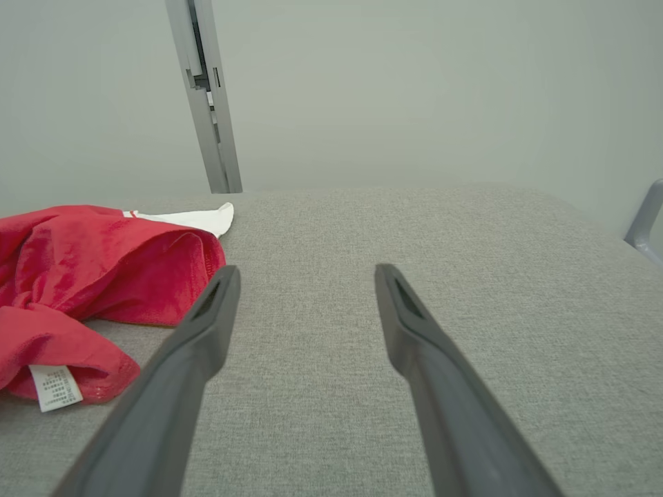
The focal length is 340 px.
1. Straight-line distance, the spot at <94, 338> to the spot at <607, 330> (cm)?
Approximately 35.3 centimeters
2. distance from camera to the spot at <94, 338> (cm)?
Approximately 19.9 centimeters
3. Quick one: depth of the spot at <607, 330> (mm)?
Approximately 260 millimeters
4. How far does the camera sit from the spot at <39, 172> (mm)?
Approximately 719 millimeters
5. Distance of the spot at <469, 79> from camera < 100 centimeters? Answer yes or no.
Yes
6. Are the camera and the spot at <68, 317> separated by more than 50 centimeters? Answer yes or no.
No
